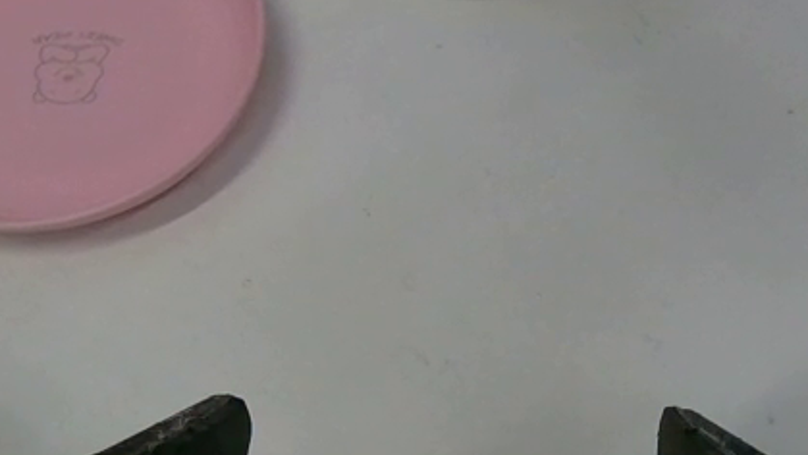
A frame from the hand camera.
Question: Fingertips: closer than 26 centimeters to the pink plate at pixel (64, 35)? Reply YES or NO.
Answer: NO

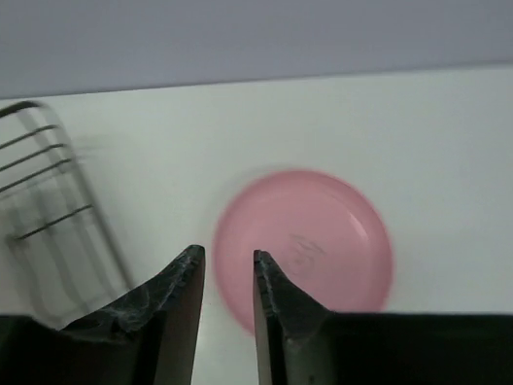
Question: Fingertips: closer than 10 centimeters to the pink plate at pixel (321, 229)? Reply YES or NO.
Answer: NO

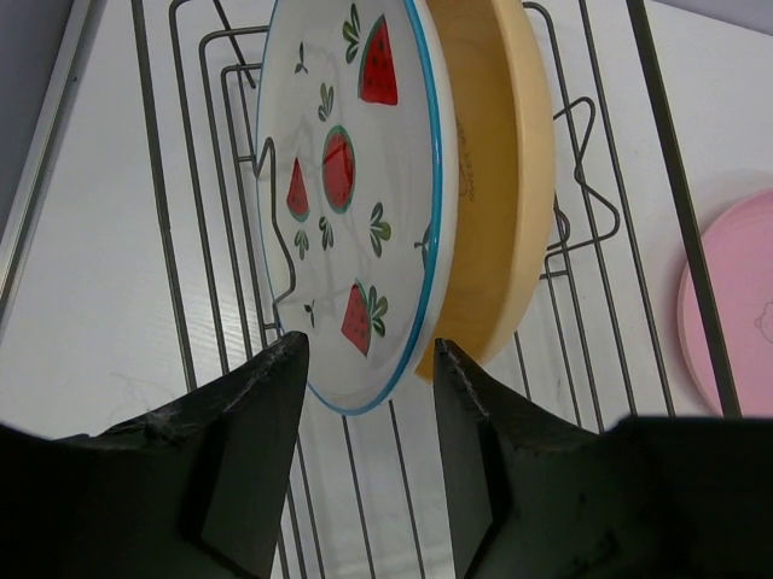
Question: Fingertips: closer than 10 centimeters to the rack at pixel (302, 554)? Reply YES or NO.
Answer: NO

